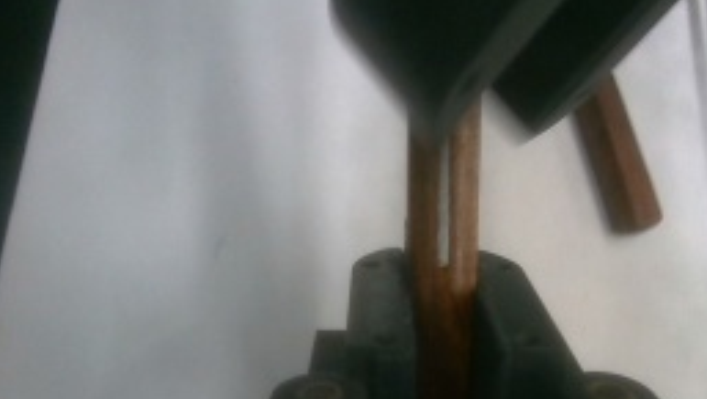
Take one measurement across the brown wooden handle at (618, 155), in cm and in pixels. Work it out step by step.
True size ≈ 1.5 cm
Endpoints: (592, 164), (639, 148)
Size in the image = sqrt((639 - 592)^2 + (164 - 148)^2) = 50 px
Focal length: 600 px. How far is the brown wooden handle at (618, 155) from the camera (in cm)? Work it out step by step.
Depth = focal length * true size / size in the image = 600 * 1.5 / 50 = 18.0 cm
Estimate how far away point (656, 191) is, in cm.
18.5
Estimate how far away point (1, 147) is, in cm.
10.5
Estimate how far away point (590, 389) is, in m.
0.07
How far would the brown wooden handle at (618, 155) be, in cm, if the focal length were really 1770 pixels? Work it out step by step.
Depth = focal length * true size / size in the image = 1770 * 1.5 / 50 = 53.1 cm
